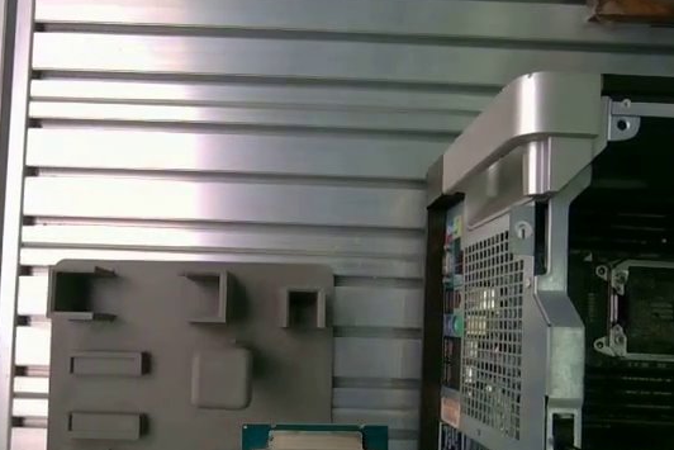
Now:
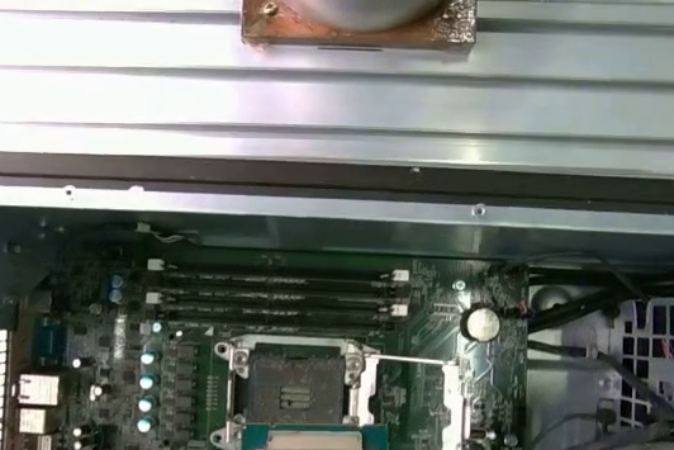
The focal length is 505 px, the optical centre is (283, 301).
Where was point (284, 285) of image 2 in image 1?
[648, 220]
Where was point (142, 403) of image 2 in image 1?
hidden
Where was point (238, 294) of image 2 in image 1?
[611, 226]
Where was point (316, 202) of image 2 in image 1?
out of view
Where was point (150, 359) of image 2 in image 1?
hidden
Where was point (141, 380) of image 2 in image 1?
hidden
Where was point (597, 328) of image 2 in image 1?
out of view
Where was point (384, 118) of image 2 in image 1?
out of view
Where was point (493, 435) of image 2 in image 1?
out of view
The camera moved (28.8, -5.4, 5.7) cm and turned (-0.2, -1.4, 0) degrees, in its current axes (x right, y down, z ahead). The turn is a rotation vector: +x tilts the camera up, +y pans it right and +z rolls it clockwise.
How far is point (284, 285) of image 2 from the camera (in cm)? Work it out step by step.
Same point in image 1: (648, 220)
Lens distortion: small
Without the rotation = (648, 220) rotated by (0.2, 1.4, 0) degrees = (667, 217)
Shift in x = 667 - 284 = 383 px
Pixels from centre = 667 - 283 = 384 px
Depth = (focal length · move right - pixels from centre · move ahead) / shift = (505 · 28.8 - 384 · 5.7) / 383 = (14544 - 2188.8) / 383 = 12355.2 / 383 = 32.3 cm
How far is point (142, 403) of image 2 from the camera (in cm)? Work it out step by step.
Same point in image 1: hidden, so can't triangulate
Depth by eye ≈ 30.6 cm
